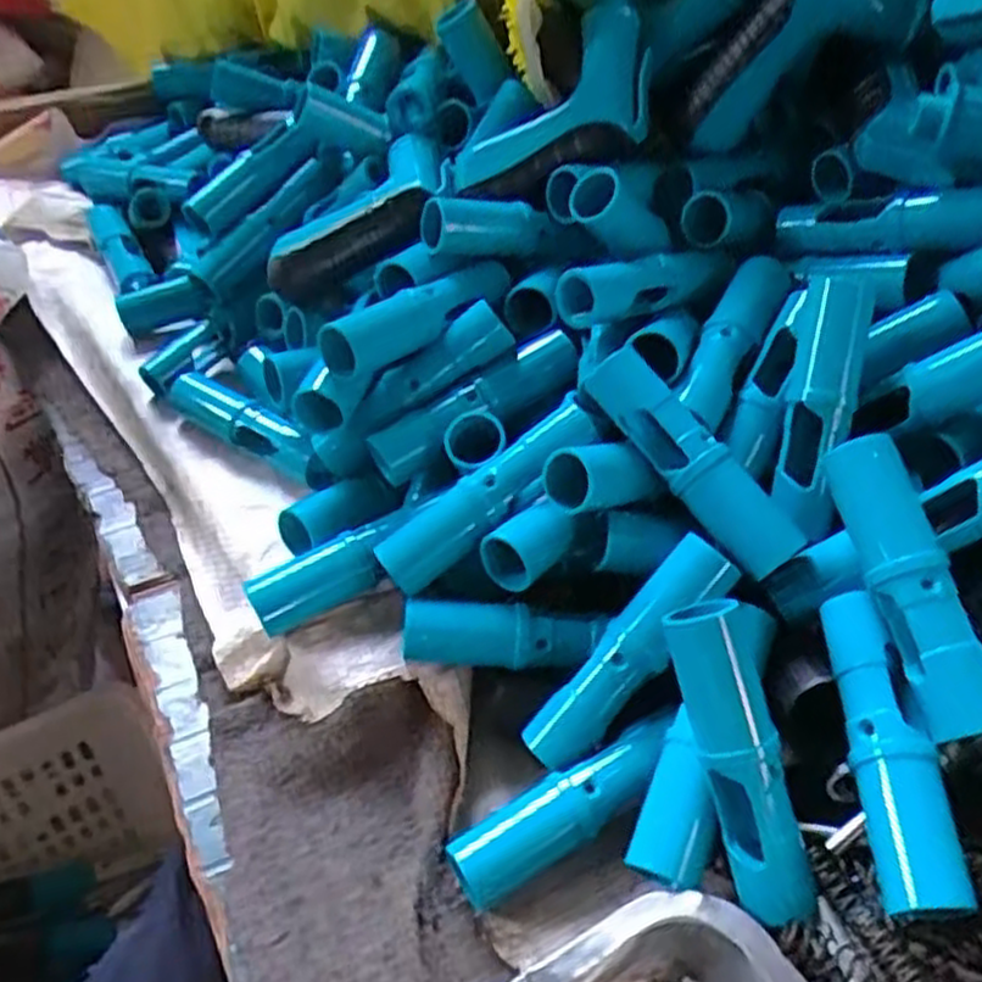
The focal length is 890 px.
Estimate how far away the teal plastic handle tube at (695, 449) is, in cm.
40.9
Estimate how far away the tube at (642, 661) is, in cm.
40.1
